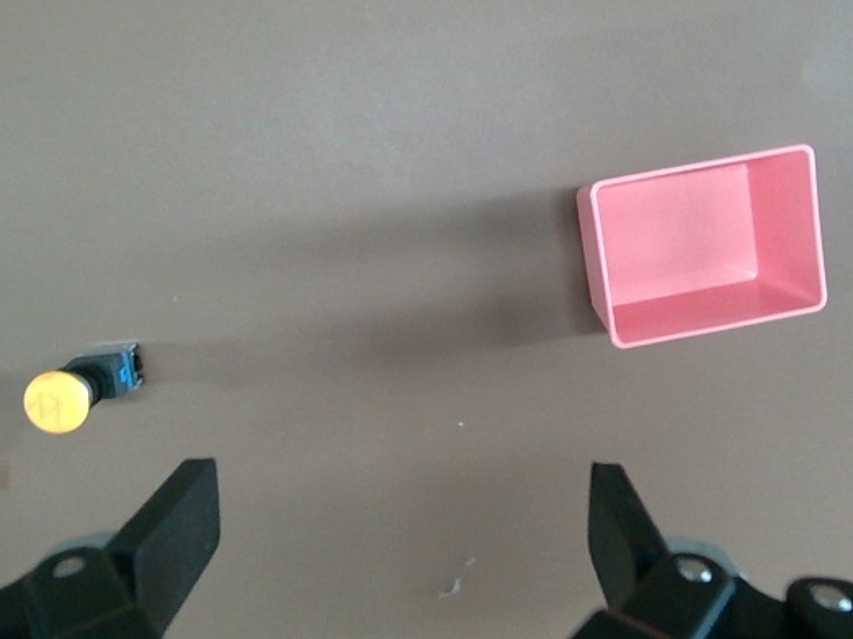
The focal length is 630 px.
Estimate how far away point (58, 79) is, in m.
0.43
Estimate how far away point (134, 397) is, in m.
0.46
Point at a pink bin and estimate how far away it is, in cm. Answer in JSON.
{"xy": [700, 247], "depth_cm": 47.0}
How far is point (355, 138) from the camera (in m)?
0.45
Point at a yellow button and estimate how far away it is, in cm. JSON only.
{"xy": [58, 397], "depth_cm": 38.1}
